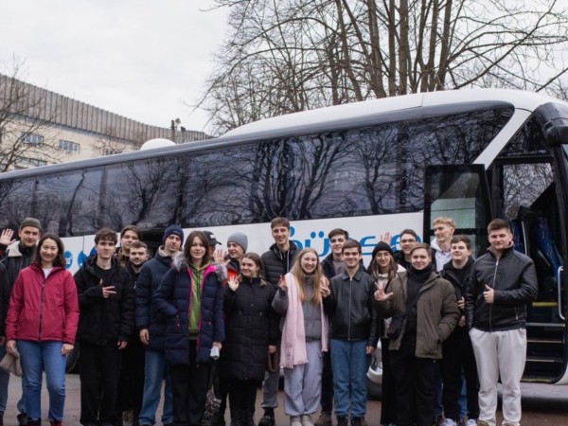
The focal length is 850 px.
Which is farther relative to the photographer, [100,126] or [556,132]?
[100,126]

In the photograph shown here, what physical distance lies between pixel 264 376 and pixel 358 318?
1081 millimetres

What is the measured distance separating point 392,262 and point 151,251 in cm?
539

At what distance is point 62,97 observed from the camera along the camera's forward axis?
68944 mm

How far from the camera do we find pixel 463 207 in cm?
948

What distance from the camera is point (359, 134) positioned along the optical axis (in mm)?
10772

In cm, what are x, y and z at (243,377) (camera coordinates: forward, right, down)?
(776, -37, 149)

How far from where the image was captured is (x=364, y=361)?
790cm

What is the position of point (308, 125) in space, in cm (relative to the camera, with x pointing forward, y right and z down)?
(1140, 32, -117)

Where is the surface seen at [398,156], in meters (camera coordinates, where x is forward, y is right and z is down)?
(10.31, 1.38, -0.68)

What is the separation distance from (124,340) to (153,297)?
49cm

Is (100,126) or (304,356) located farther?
(100,126)

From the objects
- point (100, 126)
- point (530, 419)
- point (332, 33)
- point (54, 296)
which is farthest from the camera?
point (100, 126)

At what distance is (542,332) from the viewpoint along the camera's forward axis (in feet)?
30.1

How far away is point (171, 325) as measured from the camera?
755cm

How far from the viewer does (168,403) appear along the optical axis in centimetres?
795

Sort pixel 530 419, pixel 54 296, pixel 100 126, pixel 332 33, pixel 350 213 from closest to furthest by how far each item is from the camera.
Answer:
pixel 54 296 < pixel 530 419 < pixel 350 213 < pixel 332 33 < pixel 100 126

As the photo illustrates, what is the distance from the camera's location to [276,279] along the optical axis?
347 inches

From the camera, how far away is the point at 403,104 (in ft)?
34.9

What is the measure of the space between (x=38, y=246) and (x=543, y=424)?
5.18 m

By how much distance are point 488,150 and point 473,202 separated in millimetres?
617

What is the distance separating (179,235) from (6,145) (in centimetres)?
3214

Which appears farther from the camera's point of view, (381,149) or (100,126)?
(100,126)
